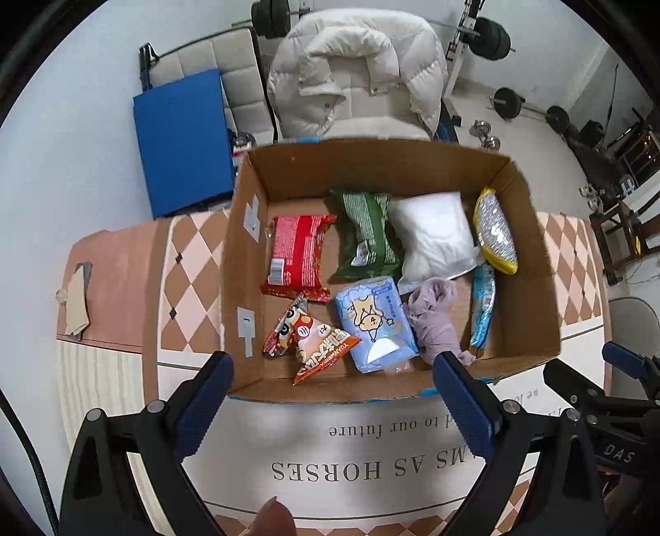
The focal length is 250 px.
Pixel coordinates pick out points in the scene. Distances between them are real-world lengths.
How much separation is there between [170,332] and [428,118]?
94.9 cm

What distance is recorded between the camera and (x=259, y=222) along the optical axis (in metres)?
0.299

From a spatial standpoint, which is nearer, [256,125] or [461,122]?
[256,125]

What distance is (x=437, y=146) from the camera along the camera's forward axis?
0.802 ft

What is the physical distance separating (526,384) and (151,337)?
1.855 ft

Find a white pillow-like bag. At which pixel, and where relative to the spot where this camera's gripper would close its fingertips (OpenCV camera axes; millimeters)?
[433,239], offset (111, -79, 129)

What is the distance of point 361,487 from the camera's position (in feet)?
0.811

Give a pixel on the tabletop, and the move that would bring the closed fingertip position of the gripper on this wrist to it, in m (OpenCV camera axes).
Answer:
(338,449), offset (0.009, 0.175, 0.133)

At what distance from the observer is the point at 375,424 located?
27.2cm

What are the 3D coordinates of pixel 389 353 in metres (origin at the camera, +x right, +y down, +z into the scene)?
(0.063, 0.079, 0.261)

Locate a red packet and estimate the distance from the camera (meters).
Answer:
[297,255], 0.280 meters

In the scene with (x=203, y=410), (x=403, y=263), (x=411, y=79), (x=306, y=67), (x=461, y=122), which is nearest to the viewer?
(x=203, y=410)

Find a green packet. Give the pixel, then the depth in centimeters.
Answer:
(367, 235), 27.6 centimeters

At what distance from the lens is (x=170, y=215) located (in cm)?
66.9

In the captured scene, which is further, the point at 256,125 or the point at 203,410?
the point at 256,125

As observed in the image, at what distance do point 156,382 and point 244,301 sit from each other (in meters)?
0.212

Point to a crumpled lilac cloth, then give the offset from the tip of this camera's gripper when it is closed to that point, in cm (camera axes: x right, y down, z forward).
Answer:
(433, 317), offset (10.7, 0.5, 11.9)

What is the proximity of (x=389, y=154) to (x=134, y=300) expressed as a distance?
16.63 inches

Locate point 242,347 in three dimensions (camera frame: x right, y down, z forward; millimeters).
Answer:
(-86, 65, 229)

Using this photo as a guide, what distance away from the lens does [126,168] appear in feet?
1.688

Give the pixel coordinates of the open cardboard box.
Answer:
(243,255)

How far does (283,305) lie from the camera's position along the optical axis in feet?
0.998

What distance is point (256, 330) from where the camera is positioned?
27.2 cm
